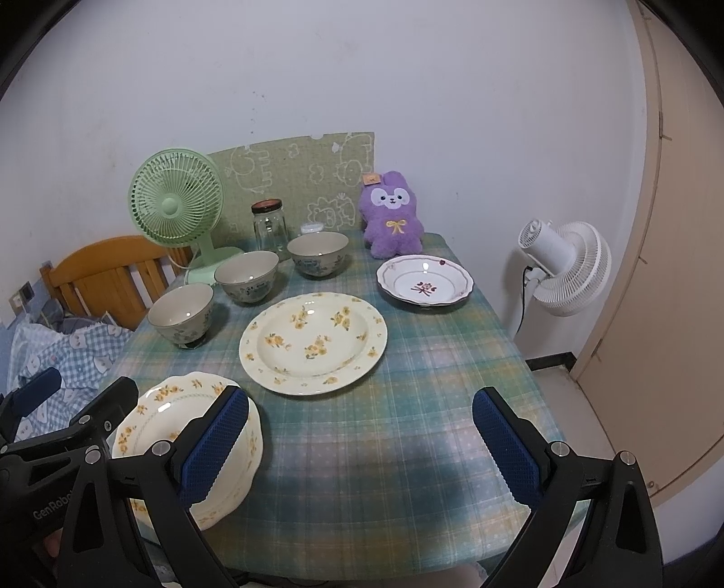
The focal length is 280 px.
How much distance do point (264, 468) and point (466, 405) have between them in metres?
0.244

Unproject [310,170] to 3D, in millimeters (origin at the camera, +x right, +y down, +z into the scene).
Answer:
(-124, -352, 631)

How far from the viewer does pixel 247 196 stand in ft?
2.147

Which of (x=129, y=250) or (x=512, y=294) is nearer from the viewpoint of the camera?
(x=129, y=250)

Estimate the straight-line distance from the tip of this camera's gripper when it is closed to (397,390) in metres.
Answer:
0.219

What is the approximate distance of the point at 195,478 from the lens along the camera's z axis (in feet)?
0.203

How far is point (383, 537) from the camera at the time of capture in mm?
193

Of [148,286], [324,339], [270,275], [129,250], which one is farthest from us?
[148,286]

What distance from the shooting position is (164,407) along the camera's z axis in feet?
0.948

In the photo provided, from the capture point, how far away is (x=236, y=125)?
1.753 feet

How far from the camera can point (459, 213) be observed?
715 millimetres

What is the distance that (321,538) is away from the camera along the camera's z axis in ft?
0.631

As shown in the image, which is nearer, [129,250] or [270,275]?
[270,275]

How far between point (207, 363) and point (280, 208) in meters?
0.377

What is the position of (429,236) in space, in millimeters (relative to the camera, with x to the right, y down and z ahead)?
(186, -196, 710)

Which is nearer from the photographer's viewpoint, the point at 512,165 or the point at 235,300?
the point at 235,300

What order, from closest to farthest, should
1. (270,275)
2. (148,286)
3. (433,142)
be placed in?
(270,275)
(433,142)
(148,286)

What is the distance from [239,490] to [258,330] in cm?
23.3

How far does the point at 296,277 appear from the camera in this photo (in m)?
0.570

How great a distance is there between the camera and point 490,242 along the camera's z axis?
2.526ft

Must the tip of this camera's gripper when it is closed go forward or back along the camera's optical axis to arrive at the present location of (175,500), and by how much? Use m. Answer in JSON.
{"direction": "back", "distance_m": 0.084}

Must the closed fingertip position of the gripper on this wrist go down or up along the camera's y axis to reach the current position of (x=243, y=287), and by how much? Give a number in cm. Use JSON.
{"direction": "up", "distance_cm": 7.5}

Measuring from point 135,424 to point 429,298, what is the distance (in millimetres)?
503

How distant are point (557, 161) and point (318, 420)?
3.031 feet

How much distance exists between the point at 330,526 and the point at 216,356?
0.992 feet

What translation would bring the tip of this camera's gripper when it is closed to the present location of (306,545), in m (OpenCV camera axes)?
(-0.050, 0.181, 0.057)

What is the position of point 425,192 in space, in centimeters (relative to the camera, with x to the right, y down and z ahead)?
(17.3, -31.2, 68.0)
